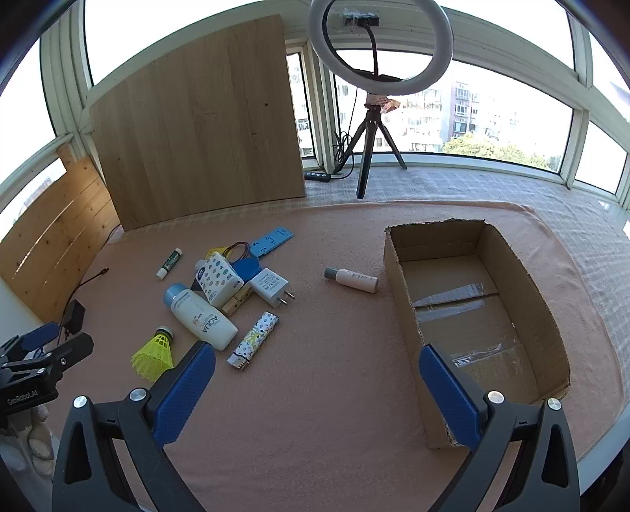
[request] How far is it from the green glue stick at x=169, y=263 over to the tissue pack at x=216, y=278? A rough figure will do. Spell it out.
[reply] sixteen centimetres
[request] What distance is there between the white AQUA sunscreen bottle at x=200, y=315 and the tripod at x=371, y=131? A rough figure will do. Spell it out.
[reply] forty-five centimetres
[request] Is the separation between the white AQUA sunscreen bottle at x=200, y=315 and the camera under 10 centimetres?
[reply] no
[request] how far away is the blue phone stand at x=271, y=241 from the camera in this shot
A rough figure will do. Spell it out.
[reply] forty centimetres
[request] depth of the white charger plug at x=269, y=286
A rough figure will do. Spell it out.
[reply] thirty-one centimetres
